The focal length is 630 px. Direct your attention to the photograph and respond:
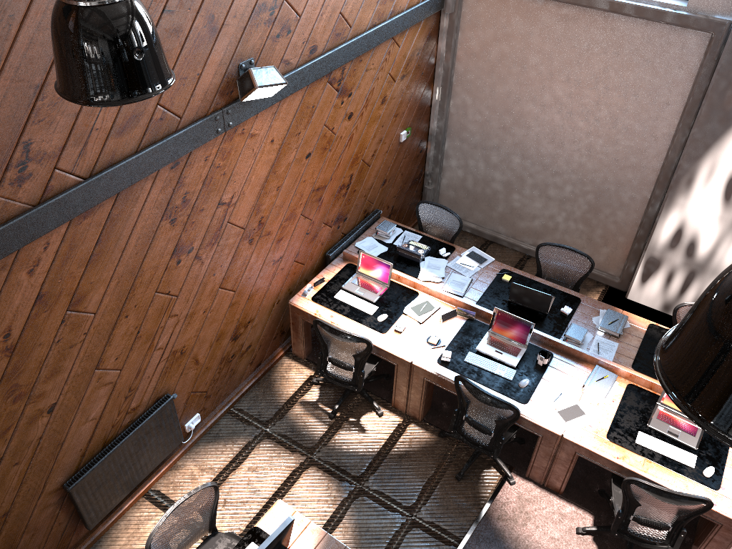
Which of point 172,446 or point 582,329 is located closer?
point 172,446

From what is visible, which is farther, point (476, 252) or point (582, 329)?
point (476, 252)

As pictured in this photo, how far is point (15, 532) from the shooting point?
430 centimetres

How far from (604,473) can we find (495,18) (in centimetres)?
460

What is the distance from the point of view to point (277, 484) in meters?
5.44

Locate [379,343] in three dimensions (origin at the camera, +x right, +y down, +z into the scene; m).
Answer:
(0.13, 0.62, 5.71)

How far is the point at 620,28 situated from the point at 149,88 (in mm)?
5113

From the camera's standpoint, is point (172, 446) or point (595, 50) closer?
point (172, 446)

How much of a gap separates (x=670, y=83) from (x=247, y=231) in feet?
13.8

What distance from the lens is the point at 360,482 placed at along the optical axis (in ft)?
18.0

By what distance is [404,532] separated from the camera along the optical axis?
16.9 ft

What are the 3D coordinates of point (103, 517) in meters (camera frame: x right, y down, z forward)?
(-2.04, 1.89, 4.93)

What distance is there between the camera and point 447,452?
573 cm

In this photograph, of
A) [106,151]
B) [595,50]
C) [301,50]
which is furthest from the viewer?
[595,50]

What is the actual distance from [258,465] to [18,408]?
2209 mm

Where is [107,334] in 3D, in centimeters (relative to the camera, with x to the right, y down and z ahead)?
(-177, 41, 435)

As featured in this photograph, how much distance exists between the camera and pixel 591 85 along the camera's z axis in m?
6.44

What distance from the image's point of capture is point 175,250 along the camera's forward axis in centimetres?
462

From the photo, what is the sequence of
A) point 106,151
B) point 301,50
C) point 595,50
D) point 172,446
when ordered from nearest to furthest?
point 106,151
point 301,50
point 172,446
point 595,50

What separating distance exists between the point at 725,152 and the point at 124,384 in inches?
218

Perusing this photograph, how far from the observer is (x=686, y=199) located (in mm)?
6208

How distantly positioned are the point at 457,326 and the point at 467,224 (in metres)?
2.63

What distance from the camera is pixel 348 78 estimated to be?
5.74 metres
